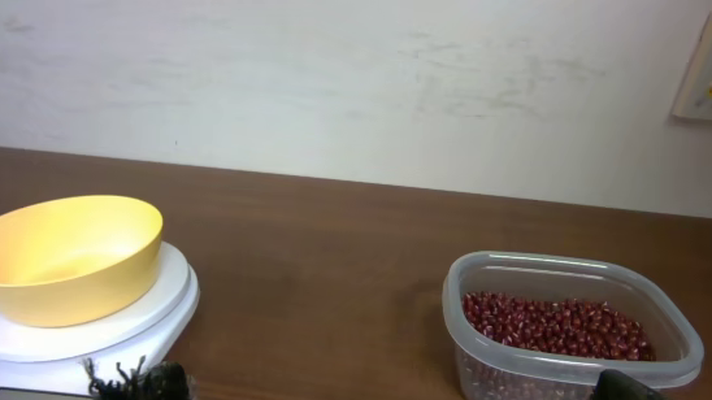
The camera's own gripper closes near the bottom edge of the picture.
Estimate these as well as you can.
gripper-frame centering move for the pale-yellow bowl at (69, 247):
left 10.3 inches / down 3.1 inches
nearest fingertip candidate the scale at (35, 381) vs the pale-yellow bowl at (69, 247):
the scale
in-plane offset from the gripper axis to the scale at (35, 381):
left 8.8 inches / down 4.7 inches
